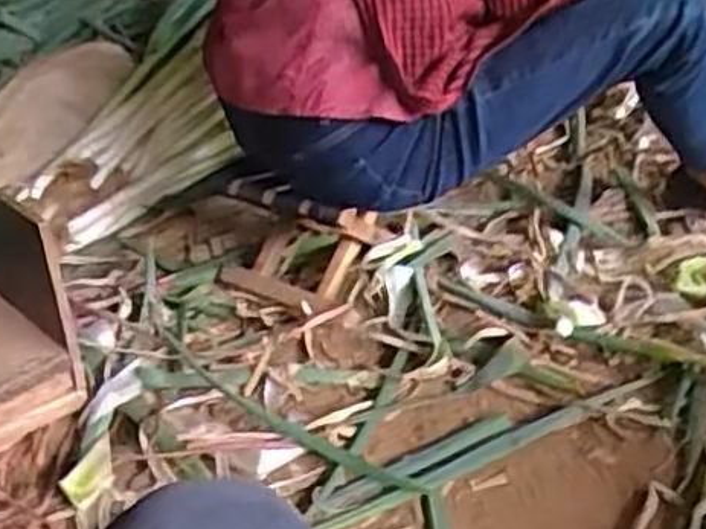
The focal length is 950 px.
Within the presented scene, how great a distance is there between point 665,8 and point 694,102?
169mm

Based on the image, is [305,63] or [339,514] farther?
[305,63]

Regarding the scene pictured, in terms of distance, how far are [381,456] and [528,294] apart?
0.357 m

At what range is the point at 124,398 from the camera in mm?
1153

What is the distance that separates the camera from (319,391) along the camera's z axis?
118.1 cm

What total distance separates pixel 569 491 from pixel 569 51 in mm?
491

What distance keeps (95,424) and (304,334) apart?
29.9 cm

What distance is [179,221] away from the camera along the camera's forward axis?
5.163 feet

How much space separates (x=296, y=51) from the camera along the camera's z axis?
1159mm

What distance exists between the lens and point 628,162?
163.4 centimetres

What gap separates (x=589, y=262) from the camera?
54.08 inches

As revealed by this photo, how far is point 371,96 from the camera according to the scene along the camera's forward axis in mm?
1140

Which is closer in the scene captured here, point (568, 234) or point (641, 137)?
point (568, 234)

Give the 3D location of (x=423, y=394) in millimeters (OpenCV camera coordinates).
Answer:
(84, 156, 1149)

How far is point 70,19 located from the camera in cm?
199.7

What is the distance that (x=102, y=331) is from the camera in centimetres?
124.5

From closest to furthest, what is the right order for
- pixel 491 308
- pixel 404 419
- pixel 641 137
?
pixel 404 419 → pixel 491 308 → pixel 641 137

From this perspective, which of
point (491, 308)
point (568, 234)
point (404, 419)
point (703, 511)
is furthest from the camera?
point (568, 234)

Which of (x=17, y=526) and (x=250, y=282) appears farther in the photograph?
(x=250, y=282)

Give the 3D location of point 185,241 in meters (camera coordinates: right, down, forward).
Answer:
(-0.272, -0.037, 1.528)

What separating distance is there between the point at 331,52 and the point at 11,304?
541 mm

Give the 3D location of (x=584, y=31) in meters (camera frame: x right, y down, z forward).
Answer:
(0.258, -0.261, 1.113)

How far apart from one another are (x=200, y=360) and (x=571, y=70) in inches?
22.39
